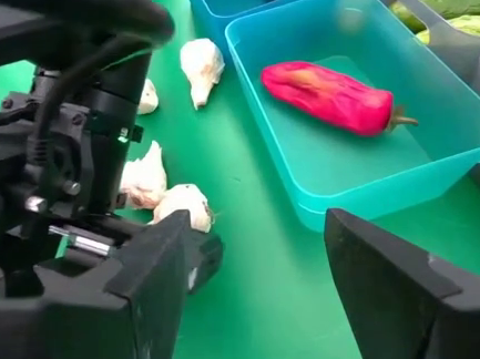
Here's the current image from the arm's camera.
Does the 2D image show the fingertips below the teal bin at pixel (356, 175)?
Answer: yes
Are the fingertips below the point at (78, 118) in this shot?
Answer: yes
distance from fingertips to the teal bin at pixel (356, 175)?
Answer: approximately 18.9 cm
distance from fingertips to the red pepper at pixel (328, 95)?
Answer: approximately 20.5 cm
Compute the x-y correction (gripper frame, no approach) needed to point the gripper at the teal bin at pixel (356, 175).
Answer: 9.2 cm to the right, 4.7 cm down
